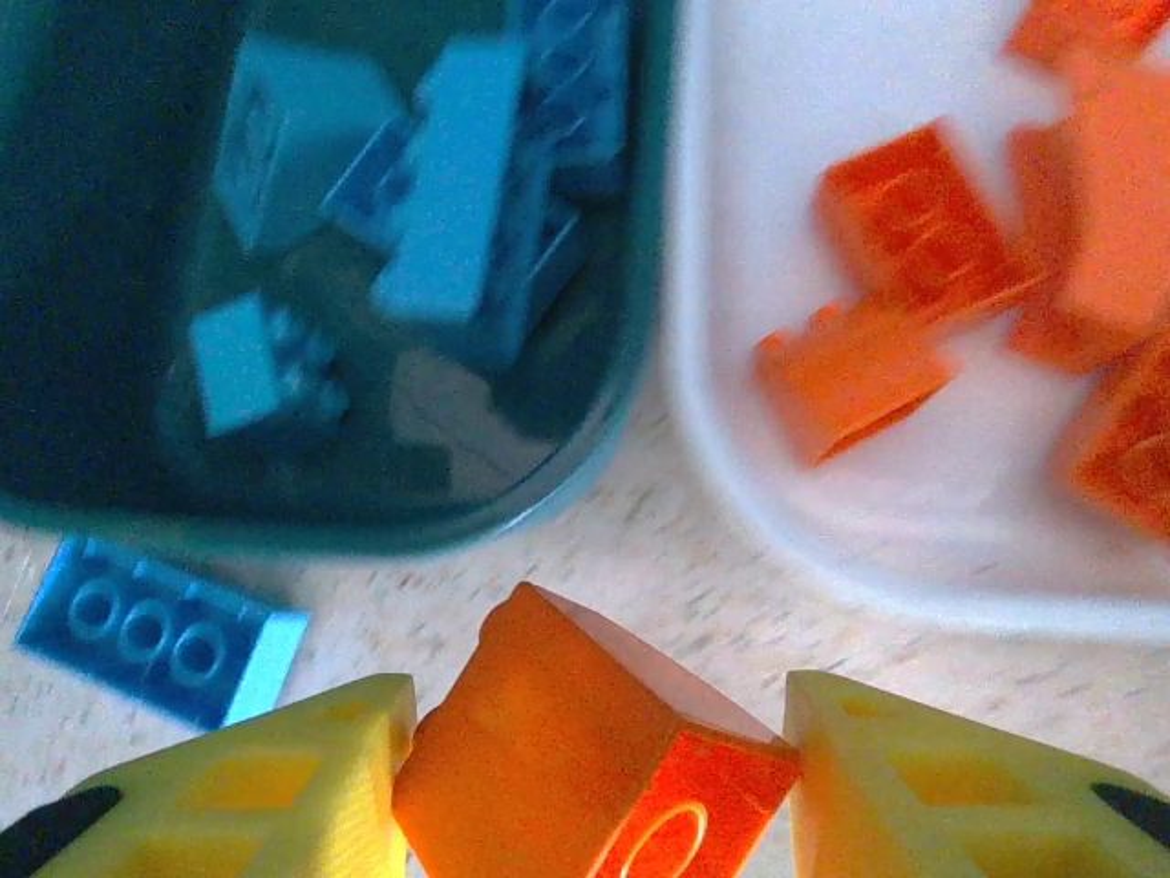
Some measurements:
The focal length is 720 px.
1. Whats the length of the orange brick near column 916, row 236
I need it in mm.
Roughly 48 millimetres.
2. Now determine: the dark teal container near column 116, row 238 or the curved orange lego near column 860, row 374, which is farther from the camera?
The dark teal container.
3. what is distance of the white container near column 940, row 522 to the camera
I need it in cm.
Roughly 17.3 centimetres.
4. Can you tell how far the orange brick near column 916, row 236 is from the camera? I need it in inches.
Roughly 6.7 inches.
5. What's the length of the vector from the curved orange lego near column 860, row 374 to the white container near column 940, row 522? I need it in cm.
Roughly 4.6 centimetres.
